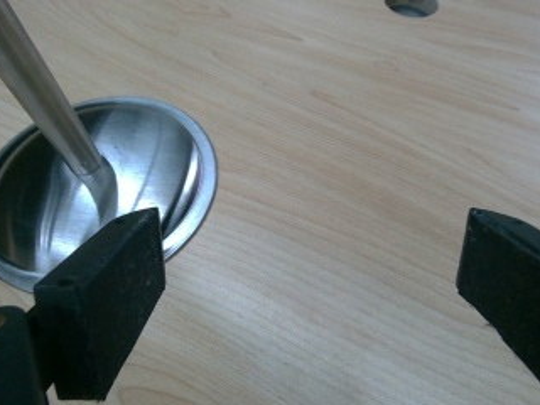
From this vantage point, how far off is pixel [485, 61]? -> It's 29.3cm away.
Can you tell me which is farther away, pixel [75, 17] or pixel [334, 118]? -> It would be pixel [75, 17].
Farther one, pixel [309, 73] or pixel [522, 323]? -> Pixel [309, 73] sits farther back.
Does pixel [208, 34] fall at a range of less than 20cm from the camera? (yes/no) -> no
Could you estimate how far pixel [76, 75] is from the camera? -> I'd say 28.5cm.
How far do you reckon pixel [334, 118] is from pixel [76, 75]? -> About 20.1cm, straight-line.
